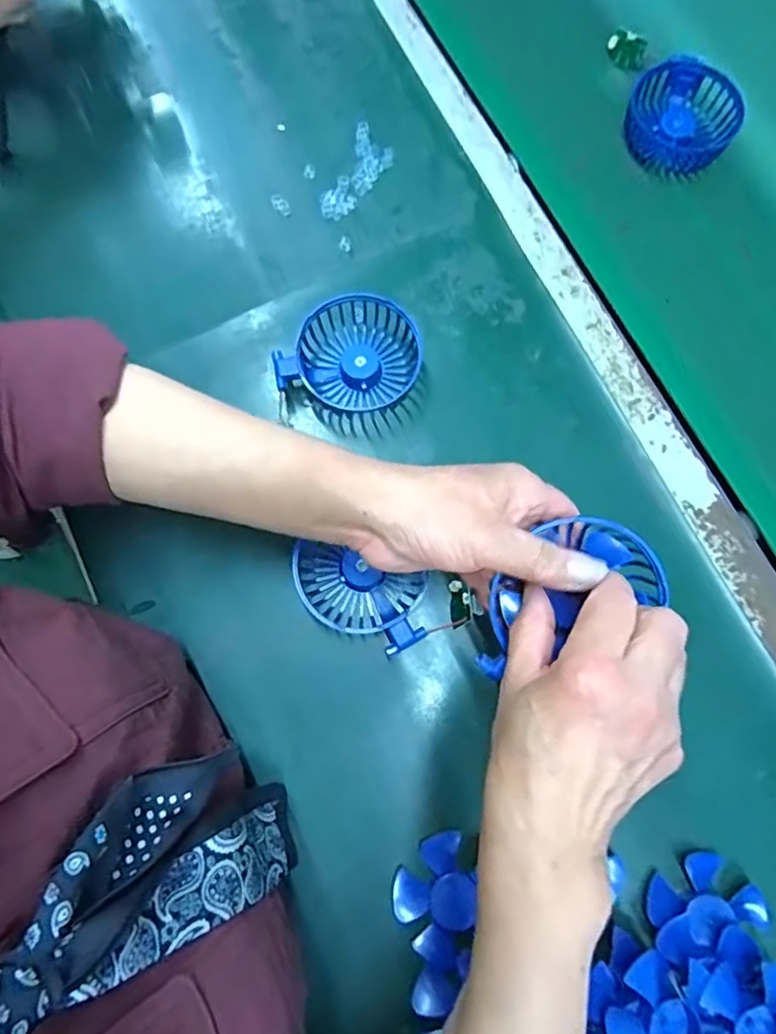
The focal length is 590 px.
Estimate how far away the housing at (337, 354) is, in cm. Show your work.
Edge pixels: (271, 356), (422, 356)
True size ≈ 11.1 cm
Apparent size = 422 - 271 = 151 px
Depth = focal length * true size / apparent size = 590 * 11.1 / 151 = 43.4 cm
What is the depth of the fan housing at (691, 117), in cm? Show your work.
Edge pixels: (683, 55), (683, 178)
True size ≈ 10.5 cm
Apparent size = 178 - 55 = 123 px
Depth = focal length * true size / apparent size = 590 * 10.5 / 123 = 50.4 cm
